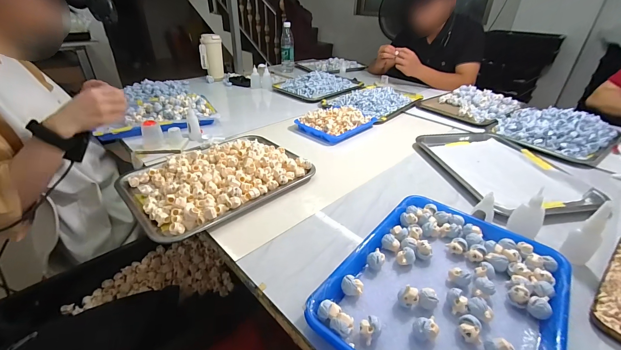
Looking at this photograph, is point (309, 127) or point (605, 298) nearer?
point (605, 298)

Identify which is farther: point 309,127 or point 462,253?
point 309,127

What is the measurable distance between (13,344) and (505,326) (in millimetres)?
736

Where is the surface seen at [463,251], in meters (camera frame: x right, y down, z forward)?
(0.233, 0.116, 0.434)

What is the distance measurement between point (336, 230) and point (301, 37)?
2.189 m

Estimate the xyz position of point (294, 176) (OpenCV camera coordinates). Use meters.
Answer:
(-0.033, 0.004, 0.597)

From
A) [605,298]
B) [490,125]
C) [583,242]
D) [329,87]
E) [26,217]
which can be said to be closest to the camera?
[605,298]

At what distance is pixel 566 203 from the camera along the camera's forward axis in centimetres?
57.5

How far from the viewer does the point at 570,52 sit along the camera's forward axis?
2000 mm

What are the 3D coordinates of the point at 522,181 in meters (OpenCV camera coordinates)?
(0.473, 0.015, 0.637)

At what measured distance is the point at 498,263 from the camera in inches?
16.14

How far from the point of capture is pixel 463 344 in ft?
1.072

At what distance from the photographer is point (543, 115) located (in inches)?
33.64

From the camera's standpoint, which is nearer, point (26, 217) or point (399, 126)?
point (26, 217)

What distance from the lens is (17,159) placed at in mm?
519

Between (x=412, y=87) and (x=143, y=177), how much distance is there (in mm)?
1113

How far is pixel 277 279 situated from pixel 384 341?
16.1 cm

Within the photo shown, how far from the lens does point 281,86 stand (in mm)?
1180

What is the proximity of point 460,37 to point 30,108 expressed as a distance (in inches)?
64.81

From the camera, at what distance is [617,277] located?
1.330ft

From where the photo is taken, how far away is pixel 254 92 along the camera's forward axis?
1225mm

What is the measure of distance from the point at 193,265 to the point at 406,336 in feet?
1.750

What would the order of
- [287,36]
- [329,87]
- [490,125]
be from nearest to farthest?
[490,125] → [329,87] → [287,36]
